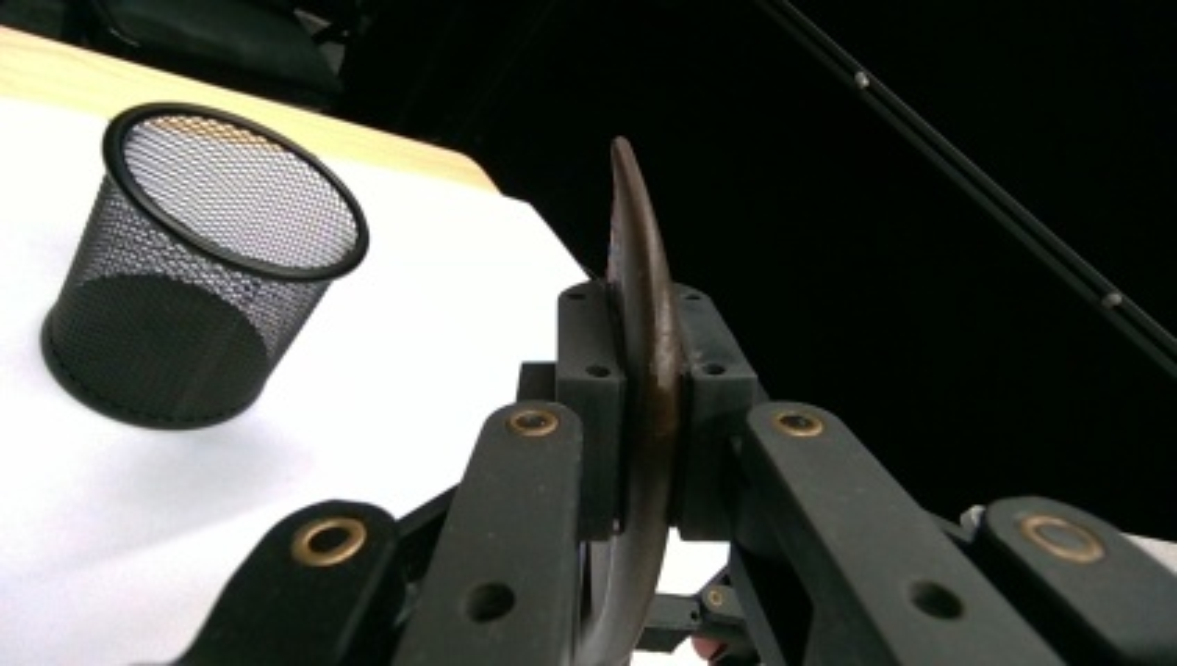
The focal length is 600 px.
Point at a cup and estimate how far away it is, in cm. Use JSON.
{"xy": [226, 228], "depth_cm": 26.3}
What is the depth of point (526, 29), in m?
1.33
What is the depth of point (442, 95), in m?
1.46
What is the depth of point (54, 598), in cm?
18.6
